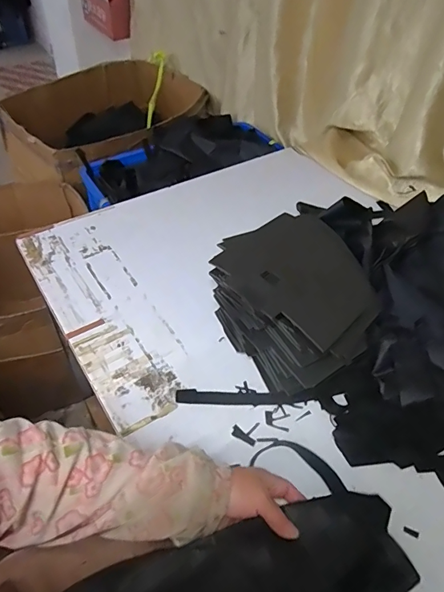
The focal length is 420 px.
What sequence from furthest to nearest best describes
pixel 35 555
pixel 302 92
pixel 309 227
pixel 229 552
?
pixel 302 92, pixel 309 227, pixel 35 555, pixel 229 552

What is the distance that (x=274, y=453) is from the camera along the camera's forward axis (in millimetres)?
554

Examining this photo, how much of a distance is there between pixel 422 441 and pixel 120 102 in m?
1.662

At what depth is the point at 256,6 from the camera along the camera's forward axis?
1166mm

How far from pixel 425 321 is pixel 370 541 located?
1.068 ft

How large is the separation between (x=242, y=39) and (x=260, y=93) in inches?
6.86

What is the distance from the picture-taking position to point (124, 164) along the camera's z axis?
1.227 metres

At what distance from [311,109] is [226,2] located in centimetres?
47.5

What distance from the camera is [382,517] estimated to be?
0.493 m

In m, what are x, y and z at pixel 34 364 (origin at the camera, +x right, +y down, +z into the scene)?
(-0.492, 0.180, 1.112)

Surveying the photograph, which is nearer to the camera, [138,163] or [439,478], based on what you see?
[439,478]

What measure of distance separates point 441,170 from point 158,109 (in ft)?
3.868

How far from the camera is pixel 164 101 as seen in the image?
5.696 ft

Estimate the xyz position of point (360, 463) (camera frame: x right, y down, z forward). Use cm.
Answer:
(18.3, 22.2, 56.0)

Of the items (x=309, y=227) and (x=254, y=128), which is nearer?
(x=309, y=227)

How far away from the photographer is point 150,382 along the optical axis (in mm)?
619

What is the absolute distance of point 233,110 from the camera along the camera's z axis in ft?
4.775

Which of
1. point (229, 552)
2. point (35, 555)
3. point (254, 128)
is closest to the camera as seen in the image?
point (229, 552)

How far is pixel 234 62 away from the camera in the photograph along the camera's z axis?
4.393ft

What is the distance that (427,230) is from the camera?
2.394 feet

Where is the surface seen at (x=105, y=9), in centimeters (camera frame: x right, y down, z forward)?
(-47.2, -116.0, 171.5)

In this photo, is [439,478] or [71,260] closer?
[439,478]

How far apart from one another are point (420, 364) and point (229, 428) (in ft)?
0.918
